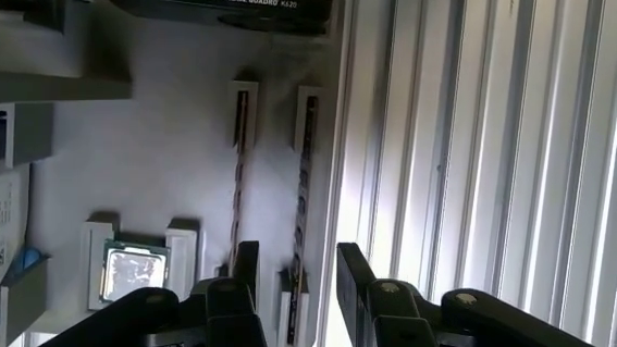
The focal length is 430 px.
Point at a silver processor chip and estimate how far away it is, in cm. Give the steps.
Position in the image: (134, 267)
Opposite edges: (103, 270), (165, 276)
Apparent size = √((165 − 103)² + (276 − 270)²) = 62 px
Real size ≈ 3.5 cm
Distance from the camera = focal length × real size ÷ apparent size = 430 × 3.5 ÷ 62 = 24.3 cm
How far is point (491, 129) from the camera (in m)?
0.251
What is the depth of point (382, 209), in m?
0.254
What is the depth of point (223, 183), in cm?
24.5
